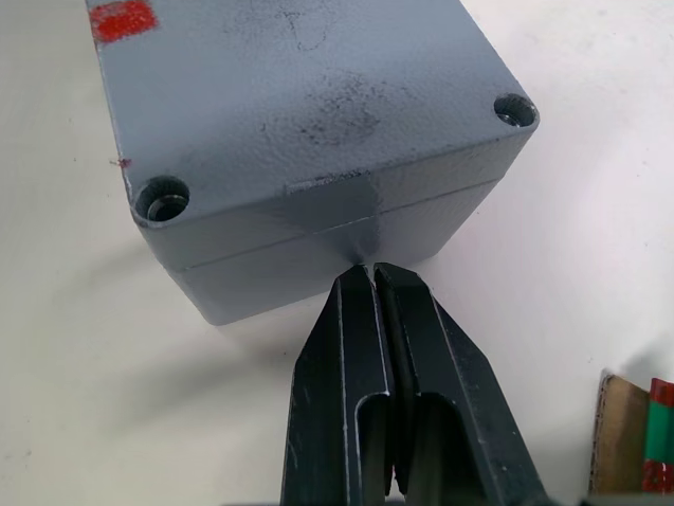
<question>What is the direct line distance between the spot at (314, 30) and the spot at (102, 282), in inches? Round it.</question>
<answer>3 in</answer>
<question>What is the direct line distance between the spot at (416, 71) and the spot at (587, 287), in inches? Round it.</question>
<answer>3 in</answer>
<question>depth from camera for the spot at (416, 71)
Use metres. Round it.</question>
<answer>I'd estimate 0.07 m.</answer>
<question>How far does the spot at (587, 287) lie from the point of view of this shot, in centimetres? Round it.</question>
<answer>12 cm.</answer>
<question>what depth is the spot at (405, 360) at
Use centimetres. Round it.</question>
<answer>Roughly 7 cm.</answer>
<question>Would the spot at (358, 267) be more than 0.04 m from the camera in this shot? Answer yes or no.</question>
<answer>Yes.</answer>
